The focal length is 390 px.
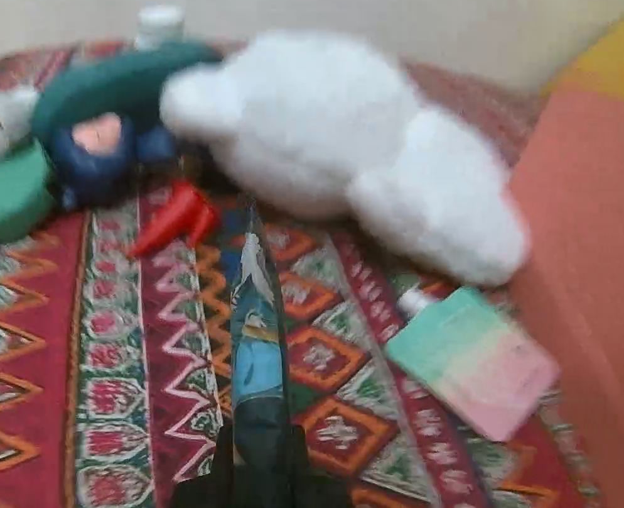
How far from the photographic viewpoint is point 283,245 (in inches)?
7.68

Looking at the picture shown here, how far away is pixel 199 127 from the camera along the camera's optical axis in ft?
0.55

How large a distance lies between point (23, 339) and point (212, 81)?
0.469ft

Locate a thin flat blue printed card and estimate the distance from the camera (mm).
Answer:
(256, 331), 104 mm

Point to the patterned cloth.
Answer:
(15,362)

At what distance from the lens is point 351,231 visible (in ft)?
0.70

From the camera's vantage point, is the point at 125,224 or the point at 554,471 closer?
the point at 554,471

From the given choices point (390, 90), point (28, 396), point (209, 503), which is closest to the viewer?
point (209, 503)

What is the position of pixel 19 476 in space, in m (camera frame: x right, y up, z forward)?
(-0.096, -0.072, 0.089)

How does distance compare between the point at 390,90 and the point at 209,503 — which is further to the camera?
the point at 390,90

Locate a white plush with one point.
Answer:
[347, 141]

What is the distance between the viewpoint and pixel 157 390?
0.13 metres

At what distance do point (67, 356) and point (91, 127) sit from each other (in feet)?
0.41

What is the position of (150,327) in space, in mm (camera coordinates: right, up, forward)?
(-65, -29, 148)

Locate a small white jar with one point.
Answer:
(160, 26)

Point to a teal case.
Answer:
(116, 80)

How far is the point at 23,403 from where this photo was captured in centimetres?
10.8

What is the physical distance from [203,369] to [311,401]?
0.140ft

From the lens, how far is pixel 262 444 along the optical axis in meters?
0.09

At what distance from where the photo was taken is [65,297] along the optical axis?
14.6cm

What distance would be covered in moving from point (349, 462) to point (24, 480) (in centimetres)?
11.4

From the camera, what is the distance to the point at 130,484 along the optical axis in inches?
3.97

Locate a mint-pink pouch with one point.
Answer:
(472, 362)
